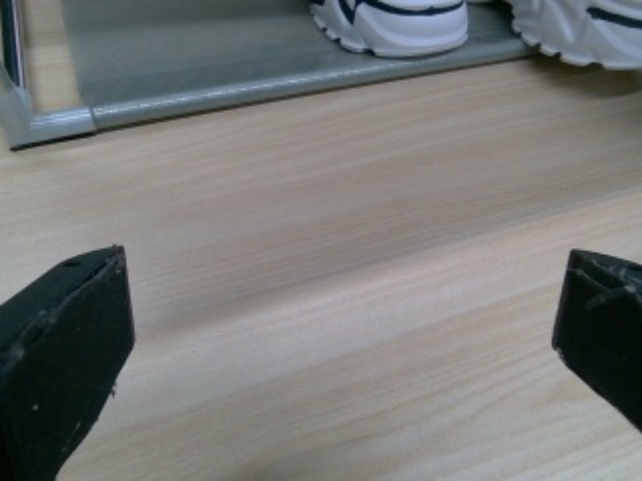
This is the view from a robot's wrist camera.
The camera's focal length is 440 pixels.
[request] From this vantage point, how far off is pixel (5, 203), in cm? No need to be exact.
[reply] Pixel (5, 203) appears at a camera distance of 17 cm.
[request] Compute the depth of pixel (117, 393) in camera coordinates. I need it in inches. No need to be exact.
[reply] Looking through the camera, pixel (117, 393) is about 5 in away.
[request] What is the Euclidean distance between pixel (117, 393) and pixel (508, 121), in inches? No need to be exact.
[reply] As the crow flies, pixel (117, 393) to pixel (508, 121) is 9 in.
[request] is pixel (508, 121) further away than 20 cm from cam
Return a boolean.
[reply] True
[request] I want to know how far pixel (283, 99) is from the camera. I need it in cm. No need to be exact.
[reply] The distance from the camera to pixel (283, 99) is 22 cm.
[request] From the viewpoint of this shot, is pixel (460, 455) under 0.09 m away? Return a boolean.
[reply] False
